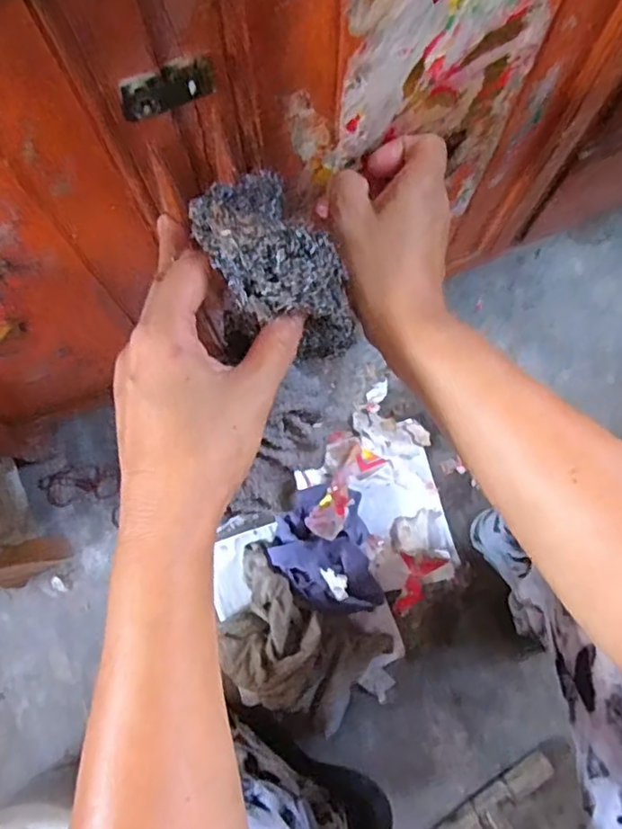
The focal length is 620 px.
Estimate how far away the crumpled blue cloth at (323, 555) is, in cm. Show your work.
Edges: (324, 483), (323, 609)
Real size ≈ 15.8 cm
Size in pixels = sqrt((324 - 323)^2 + (609 - 483)^2) = 126 px
Distance = focal length * real size / size in pixels = 620 * 15.8 / 126 = 77.7 cm
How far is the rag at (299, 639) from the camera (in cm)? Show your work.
Edges: (244, 551), (390, 651)
Real size ≈ 21.8 cm
Size in pixels = sqrt((390 - 244)^2 + (651 - 551)^2) = 177 px
Distance = focal length * real size / size in pixels = 620 * 21.8 / 177 = 76.4 cm
